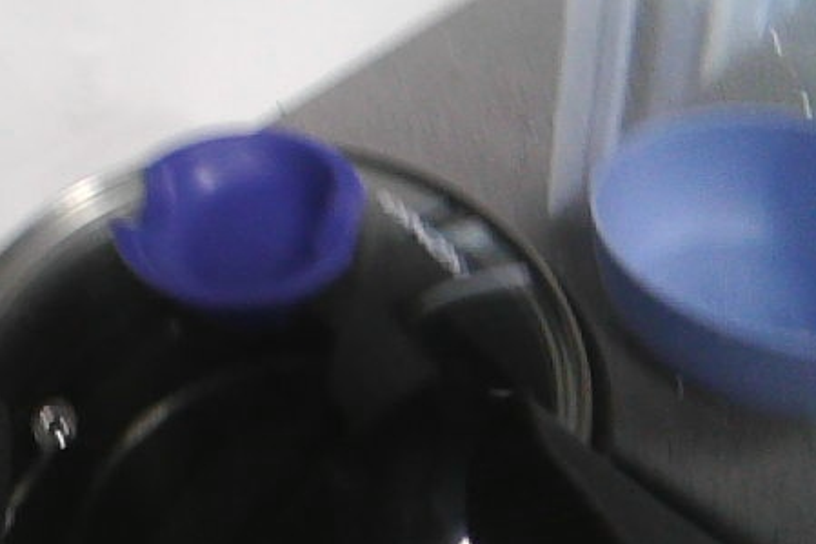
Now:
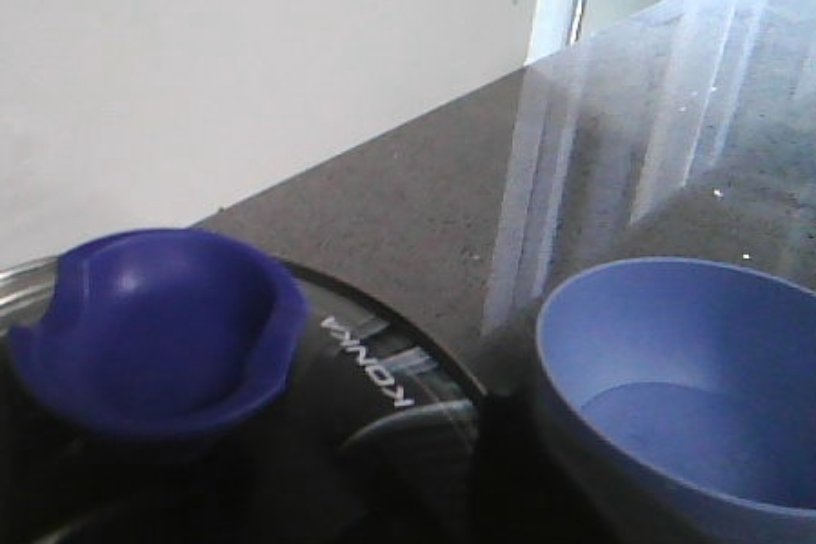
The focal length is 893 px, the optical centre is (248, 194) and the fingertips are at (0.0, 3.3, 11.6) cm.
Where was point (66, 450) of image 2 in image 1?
[167, 331]
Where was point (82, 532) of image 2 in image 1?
[192, 402]
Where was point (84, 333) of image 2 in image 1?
[175, 229]
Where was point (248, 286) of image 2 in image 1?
[309, 175]
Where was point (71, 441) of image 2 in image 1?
[170, 324]
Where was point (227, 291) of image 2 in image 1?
[292, 182]
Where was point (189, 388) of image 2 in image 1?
[270, 265]
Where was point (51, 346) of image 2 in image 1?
[149, 240]
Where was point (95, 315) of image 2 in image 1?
[183, 213]
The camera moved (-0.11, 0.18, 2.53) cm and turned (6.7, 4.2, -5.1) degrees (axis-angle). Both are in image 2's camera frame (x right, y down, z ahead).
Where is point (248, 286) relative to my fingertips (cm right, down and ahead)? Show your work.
Same point in image 1: (309, 175)
Lens distortion: small
With the camera's turn undone = (309, 175) rotated by (-6.7, -4.2, 5.1) degrees = (240, 282)
Parallax in x = 240 − 248 = -8 px, too small to triangulate
Depth ≈ 19.3 cm
Right of the camera = (x − centre x) × depth / focal length = (248 − 248) × 19.3 / 893 = 0.0 cm
Down from the camera = (y − centre y) × depth / focal length = (286 − 194) × 19.3 / 893 = 2.0 cm
From the fingertips = (right, down, depth) − fingertips = (0.0, 2.0, 19.3) − (0.0, 3.3, 11.6) = (0.0, -1.3, 7.7) cm
Between the fingers? no
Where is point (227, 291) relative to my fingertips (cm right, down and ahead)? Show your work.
Same point in image 1: (292, 182)
Lens distortion: small
With the camera's turn undone = (292, 182) rotated by (-6.7, -4.2, 5.1) degrees = (223, 288)
Parallax in x = 223 − 227 = -4 px, too small to triangulate
Depth ≈ 19.5 cm
Right of the camera = (x − centre x) × depth / focal length = (227 − 248) × 19.5 / 893 = -0.5 cm
Down from the camera = (y − centre y) × depth / focal length = (291 − 194) × 19.5 / 893 = 2.1 cm
From the fingertips = (right, down, depth) − fingertips = (-0.5, 2.1, 19.5) − (0.0, 3.3, 11.6) = (-0.5, -1.2, 7.9) cm
Between the fingers? no
